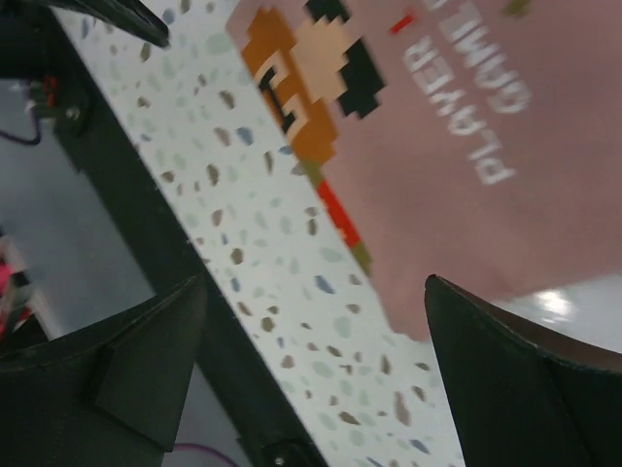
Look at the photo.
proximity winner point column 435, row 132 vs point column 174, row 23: point column 435, row 132
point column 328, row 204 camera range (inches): 9.6
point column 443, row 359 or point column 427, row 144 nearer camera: point column 443, row 359
